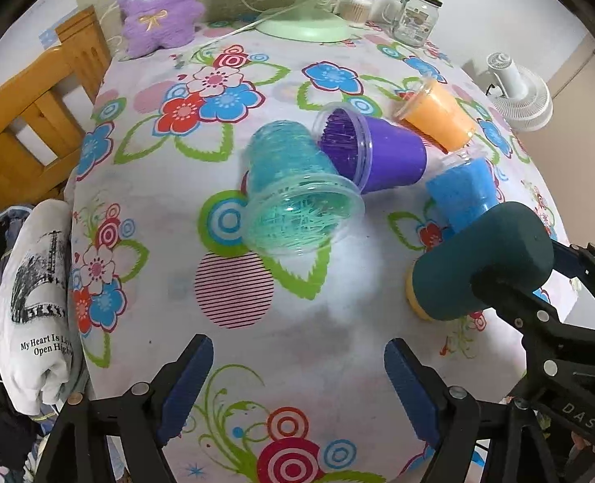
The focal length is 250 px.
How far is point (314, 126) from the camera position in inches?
9.22

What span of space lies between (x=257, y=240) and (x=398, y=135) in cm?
13.2

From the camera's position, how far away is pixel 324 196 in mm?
147

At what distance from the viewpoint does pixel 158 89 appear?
0.797 feet

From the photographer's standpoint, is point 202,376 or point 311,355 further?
point 311,355

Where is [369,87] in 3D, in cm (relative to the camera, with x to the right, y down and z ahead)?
(9.3, -20.7, 27.8)

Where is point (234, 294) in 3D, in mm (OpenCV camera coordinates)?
(-45, 37, 172)

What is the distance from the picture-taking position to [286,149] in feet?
0.485

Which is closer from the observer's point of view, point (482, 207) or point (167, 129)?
point (482, 207)

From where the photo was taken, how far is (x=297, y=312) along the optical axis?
0.568ft

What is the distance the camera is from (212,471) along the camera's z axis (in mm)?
120

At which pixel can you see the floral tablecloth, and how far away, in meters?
[294,328], 0.169 meters

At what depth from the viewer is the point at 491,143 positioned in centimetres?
28.9

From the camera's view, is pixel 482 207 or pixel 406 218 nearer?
pixel 482 207

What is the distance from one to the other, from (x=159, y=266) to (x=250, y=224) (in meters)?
0.087

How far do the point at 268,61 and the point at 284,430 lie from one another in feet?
1.324

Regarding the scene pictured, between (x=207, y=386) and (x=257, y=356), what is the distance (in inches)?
1.70

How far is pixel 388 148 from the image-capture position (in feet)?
0.528
